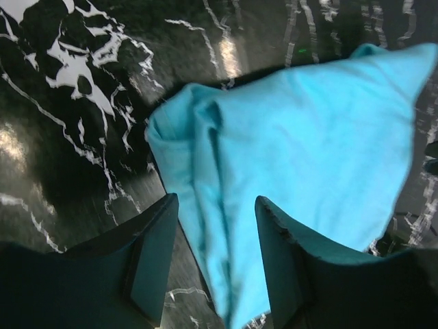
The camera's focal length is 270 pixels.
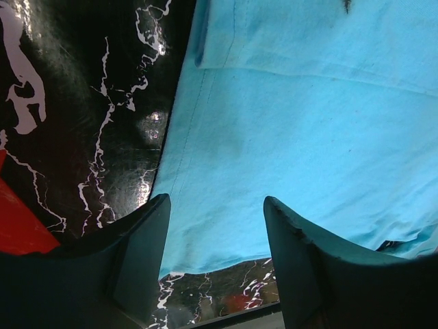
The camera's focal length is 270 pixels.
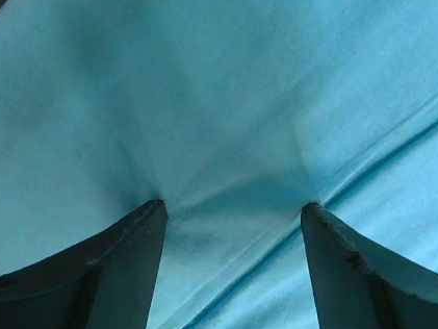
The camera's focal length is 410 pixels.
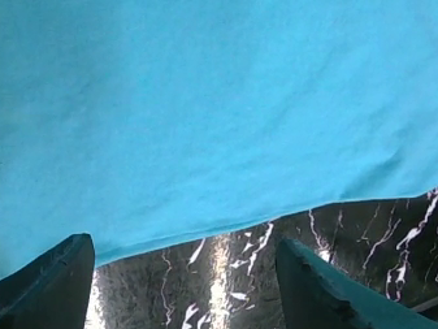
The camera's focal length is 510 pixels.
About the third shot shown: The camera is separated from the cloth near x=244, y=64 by 12 cm.
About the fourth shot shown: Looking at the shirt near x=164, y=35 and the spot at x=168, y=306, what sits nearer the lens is the shirt near x=164, y=35.
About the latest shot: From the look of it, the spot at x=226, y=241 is 28 cm from the camera.
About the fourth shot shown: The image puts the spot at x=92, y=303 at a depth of 26 cm.
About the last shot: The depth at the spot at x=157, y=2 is 20 cm.
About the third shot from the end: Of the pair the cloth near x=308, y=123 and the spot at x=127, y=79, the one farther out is the cloth near x=308, y=123.
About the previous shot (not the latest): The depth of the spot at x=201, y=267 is 16 cm.
